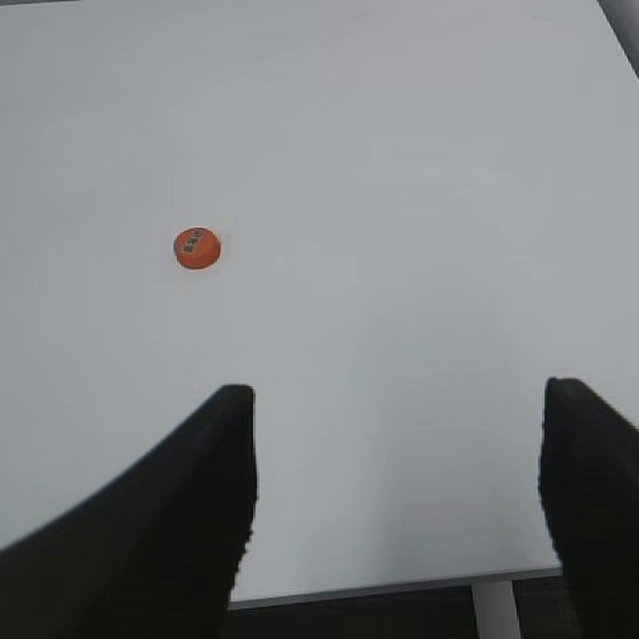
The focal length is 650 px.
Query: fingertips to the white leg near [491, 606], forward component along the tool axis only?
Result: 0.161 m
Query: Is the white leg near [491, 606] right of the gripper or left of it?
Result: Right
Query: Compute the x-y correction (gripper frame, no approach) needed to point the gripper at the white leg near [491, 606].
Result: 0.053 m to the right, 0.237 m down
